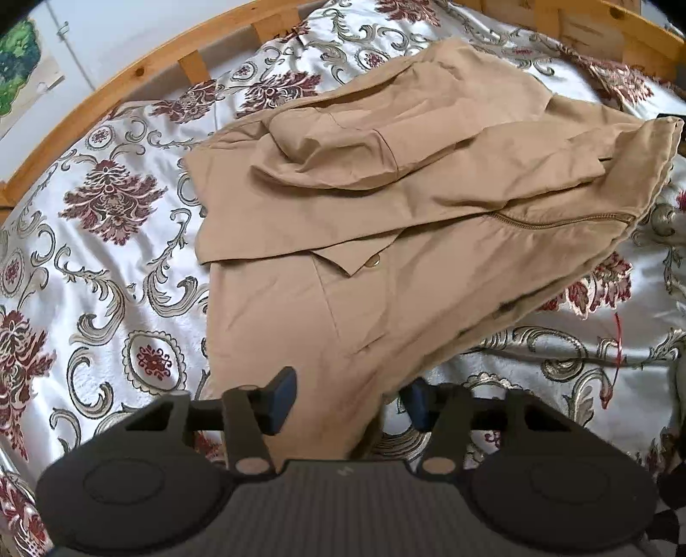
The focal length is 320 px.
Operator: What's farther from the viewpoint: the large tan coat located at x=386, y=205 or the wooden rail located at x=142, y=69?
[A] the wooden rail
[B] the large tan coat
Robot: A
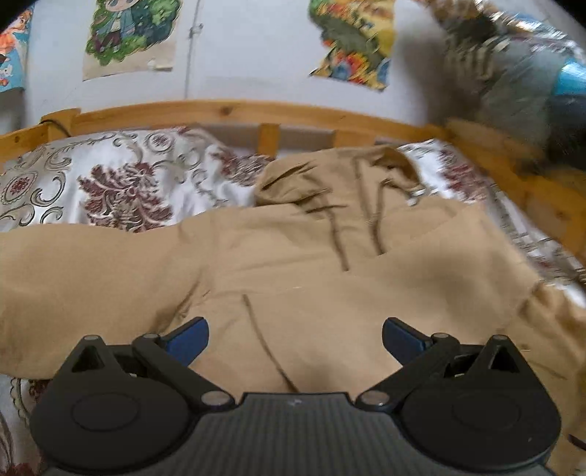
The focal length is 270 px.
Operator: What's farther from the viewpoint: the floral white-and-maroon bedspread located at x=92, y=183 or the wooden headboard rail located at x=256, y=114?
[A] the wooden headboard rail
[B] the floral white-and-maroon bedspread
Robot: A
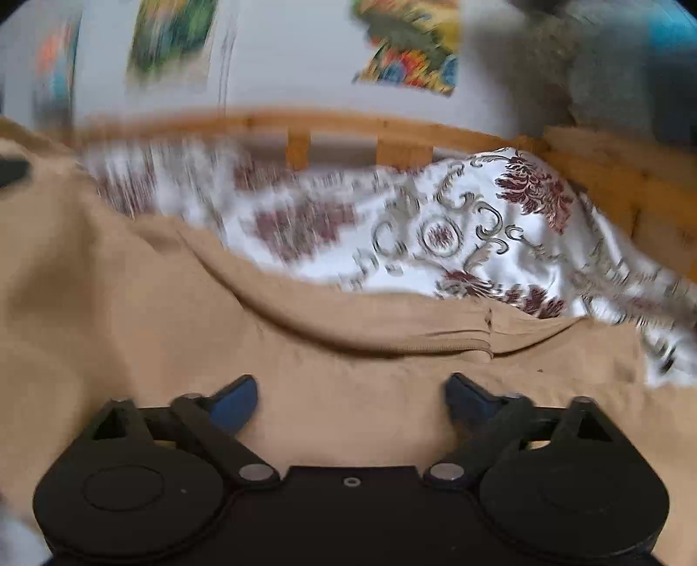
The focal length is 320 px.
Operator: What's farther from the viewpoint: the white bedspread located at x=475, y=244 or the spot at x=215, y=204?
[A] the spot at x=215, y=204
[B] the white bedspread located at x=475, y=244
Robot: A
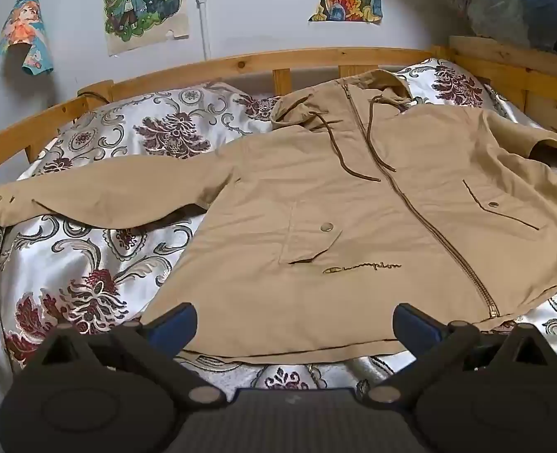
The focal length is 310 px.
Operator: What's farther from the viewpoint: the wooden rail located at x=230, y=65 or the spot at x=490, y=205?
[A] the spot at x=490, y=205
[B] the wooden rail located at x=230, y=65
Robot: B
